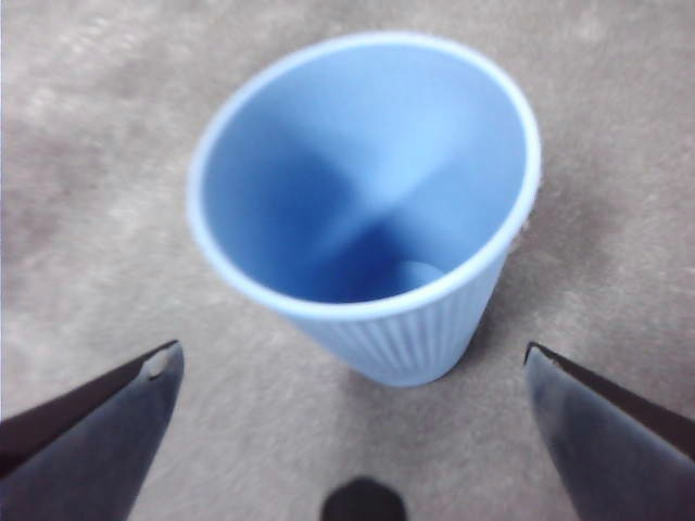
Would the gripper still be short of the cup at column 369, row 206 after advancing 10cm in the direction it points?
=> no
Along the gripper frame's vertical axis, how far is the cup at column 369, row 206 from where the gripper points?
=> 2.7cm up
